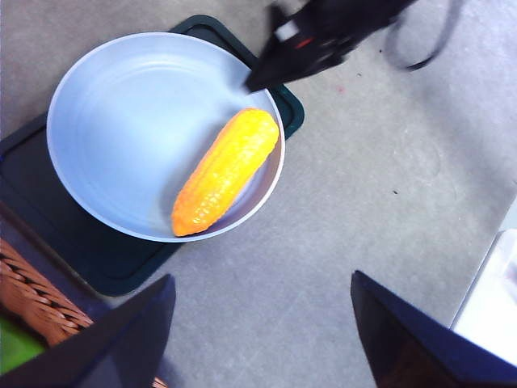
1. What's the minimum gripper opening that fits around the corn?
1.7 in
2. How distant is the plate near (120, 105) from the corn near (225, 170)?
5.0 in
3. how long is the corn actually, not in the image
5.3 in
